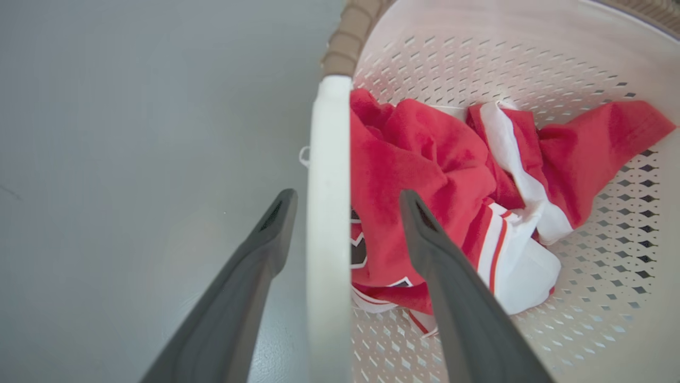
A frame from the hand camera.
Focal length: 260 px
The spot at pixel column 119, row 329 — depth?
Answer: The depth is 19 centimeters.
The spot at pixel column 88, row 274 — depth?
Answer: The depth is 18 centimeters.
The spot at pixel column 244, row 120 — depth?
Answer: The depth is 20 centimeters.
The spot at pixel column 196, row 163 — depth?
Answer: The depth is 20 centimeters.
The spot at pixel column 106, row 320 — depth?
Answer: The depth is 18 centimeters.
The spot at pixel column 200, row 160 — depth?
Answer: The depth is 20 centimeters.
